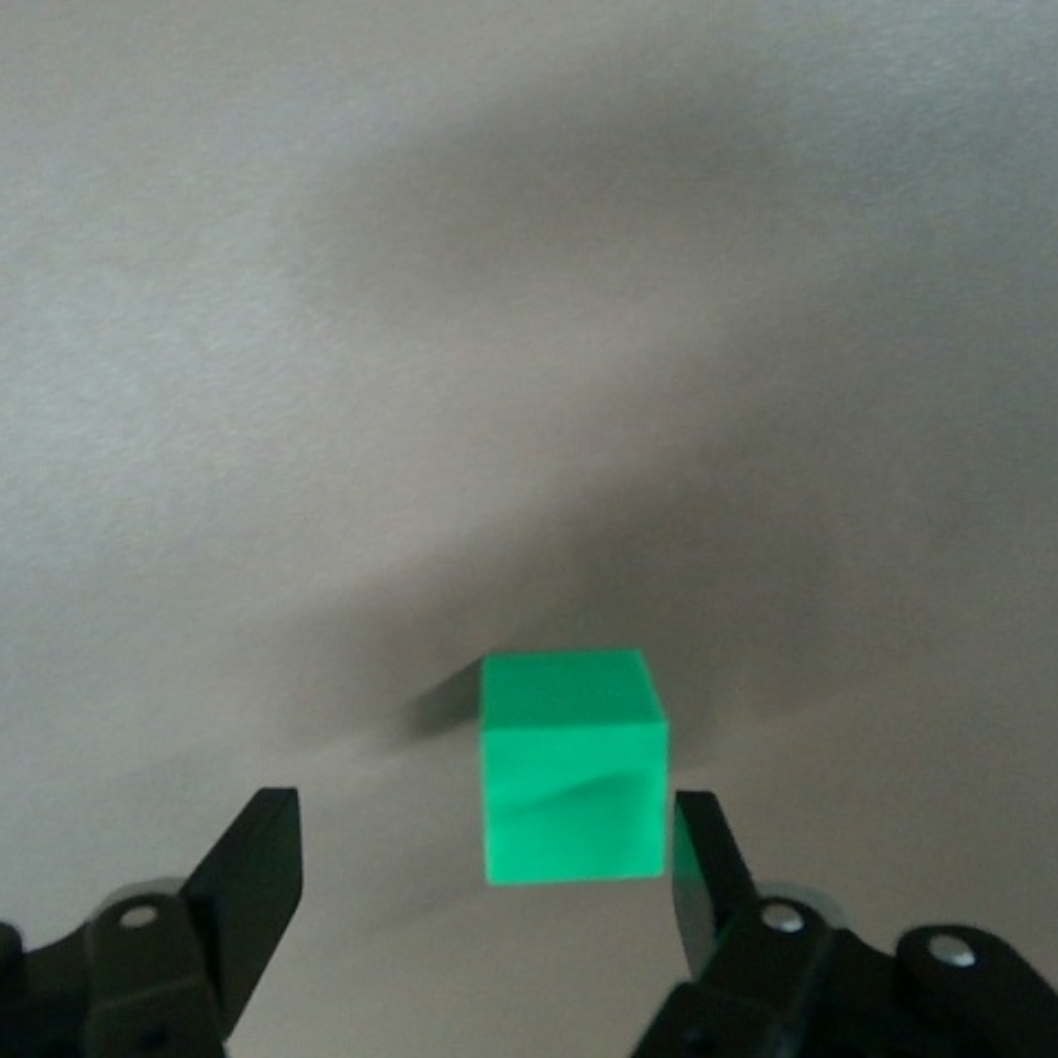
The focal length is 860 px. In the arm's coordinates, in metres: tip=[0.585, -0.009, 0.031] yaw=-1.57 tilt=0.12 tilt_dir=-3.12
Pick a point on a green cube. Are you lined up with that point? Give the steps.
Green cube: at (574, 739)
Spot straight below the gripper: (486, 861)
Gap right in the image ≈ 0.017 m
Gap up in the image ≈ 0.027 m
Image right, in the arm's axes = (cos(yaw), sin(yaw)) = (cos(-1.57), sin(-1.57)) = (0.001, -1.000)
Image up, in the arm's axes = (-sin(yaw), cos(yaw)) = (1.000, 0.001)
Move = gap right × image right + gap up × image up = 0.017 × (0.001, -1.000) + 0.027 × (1.000, 0.001) = (0.027, -0.017) m
Goal = tip + move = (0.585, -0.009) + (0.027, -0.017) = (0.612, -0.026) m
Length of the move = √(0.027² + (-0.017)²) = 0.032 m
Lined up (within 0.02 m)? 0.032 ≥ 0.02, so no
